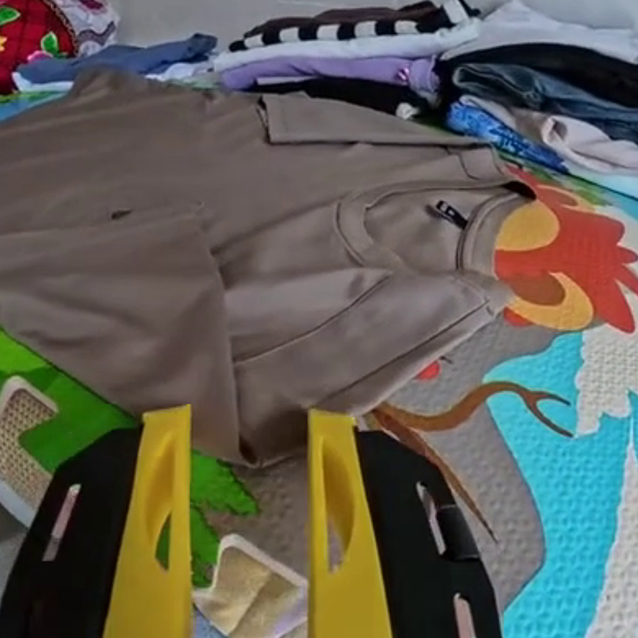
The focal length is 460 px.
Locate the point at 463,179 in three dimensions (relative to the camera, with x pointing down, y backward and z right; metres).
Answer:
(-0.170, -0.541, 0.174)

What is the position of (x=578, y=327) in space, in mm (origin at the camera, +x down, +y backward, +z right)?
(-1, -345, 207)

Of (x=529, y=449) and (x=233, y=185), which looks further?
(x=233, y=185)

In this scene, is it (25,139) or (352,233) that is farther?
(25,139)

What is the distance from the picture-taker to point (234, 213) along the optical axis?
432 mm

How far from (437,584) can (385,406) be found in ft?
0.64

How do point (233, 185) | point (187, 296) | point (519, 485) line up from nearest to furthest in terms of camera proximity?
1. point (519, 485)
2. point (187, 296)
3. point (233, 185)

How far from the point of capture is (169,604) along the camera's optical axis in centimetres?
6.0

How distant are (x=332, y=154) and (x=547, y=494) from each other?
46.8 cm

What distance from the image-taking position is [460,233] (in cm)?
42.7

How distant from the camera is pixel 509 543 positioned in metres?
0.20

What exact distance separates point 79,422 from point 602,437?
0.32 metres

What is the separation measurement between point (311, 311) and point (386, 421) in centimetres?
9.6

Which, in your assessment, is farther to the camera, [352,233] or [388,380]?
[352,233]

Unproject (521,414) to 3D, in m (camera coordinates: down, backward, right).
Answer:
(0.054, -0.269, 0.126)

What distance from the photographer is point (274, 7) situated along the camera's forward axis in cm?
110.8

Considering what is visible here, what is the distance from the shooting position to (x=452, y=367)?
0.964 feet

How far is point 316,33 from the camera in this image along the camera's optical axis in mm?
798

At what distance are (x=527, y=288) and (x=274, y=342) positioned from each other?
22.9cm

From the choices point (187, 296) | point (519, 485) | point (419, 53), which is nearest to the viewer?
point (519, 485)

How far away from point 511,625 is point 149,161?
58.5 cm

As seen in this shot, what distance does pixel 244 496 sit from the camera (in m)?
0.20

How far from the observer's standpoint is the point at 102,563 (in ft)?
0.21
